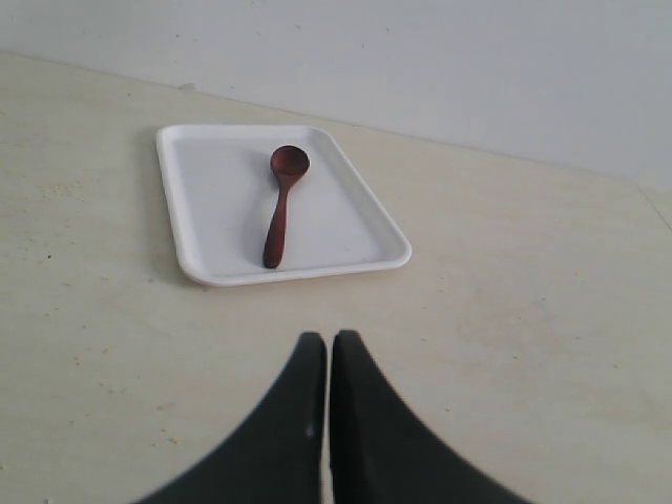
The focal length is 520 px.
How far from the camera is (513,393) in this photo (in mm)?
352

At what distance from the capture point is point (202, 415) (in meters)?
0.298

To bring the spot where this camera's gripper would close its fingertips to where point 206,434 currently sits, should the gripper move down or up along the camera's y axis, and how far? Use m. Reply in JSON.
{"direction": "down", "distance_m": 0.082}

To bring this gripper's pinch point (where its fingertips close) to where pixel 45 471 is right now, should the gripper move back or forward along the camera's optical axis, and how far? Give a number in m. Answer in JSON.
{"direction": "forward", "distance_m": 0.138}

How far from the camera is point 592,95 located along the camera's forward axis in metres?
0.610

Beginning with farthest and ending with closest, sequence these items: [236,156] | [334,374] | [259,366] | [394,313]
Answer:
1. [236,156]
2. [394,313]
3. [259,366]
4. [334,374]

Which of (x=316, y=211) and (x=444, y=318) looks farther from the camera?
(x=316, y=211)

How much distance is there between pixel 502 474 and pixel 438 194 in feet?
1.034

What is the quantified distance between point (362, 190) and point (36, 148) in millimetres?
314

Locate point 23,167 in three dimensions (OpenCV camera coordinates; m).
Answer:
(-0.276, -0.056, 0.465)

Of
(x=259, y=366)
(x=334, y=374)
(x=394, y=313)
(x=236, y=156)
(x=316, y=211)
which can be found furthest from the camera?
(x=236, y=156)

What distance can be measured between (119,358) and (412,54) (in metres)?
0.462

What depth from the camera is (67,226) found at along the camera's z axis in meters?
0.411

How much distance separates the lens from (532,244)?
512 mm

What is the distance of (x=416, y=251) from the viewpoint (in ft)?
1.531

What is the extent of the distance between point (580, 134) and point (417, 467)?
0.662 metres

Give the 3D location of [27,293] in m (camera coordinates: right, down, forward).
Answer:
(-0.205, 0.043, 0.349)

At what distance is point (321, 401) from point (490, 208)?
1.642 ft

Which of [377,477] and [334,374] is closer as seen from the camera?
[377,477]

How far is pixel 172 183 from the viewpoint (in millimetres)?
472

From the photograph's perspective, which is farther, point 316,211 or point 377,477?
point 316,211

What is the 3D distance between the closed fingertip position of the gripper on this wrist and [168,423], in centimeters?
20.8

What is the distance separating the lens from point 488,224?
528mm

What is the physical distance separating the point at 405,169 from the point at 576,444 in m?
0.344

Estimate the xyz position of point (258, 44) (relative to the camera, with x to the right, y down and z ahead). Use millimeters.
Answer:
(-90, -222, 624)

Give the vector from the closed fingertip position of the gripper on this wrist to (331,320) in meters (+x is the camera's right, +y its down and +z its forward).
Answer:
(-0.001, 0.035, 0.257)

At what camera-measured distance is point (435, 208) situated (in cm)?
53.5
